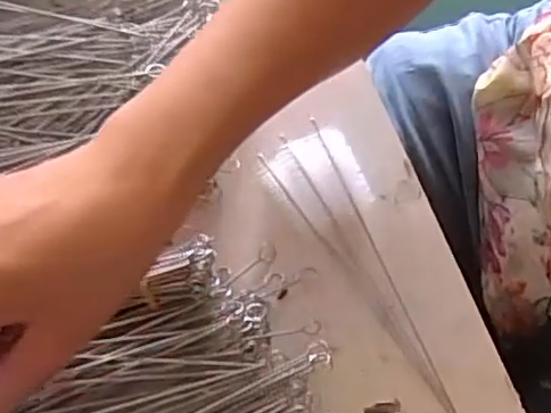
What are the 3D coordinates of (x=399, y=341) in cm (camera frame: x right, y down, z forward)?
(6.6, 7.1, 35.4)

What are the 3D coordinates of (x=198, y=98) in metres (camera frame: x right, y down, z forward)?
(-0.029, -0.043, 0.274)

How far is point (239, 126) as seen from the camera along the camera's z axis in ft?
0.931

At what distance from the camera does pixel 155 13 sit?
407mm

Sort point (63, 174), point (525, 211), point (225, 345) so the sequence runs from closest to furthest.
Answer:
1. point (63, 174)
2. point (225, 345)
3. point (525, 211)

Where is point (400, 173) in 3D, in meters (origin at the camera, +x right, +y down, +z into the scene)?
(0.071, -0.019, 0.378)

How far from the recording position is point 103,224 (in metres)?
0.261

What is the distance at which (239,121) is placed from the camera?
0.283 metres

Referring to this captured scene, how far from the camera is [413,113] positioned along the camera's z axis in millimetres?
425

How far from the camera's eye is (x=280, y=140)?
36.8 cm

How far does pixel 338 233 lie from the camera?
36.0 cm

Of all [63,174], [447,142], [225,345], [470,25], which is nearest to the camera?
[63,174]

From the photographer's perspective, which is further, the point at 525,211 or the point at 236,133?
the point at 525,211

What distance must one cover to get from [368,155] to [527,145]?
10.0cm

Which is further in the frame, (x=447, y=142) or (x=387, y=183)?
(x=447, y=142)

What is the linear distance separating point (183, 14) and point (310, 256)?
162mm

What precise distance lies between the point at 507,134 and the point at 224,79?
200 mm

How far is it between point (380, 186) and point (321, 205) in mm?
38

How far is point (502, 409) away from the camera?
33.8 cm

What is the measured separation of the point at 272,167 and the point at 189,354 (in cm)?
10.5

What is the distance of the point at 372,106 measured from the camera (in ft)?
1.283

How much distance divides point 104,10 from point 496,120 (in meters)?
0.239

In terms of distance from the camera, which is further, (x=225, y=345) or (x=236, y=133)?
(x=225, y=345)
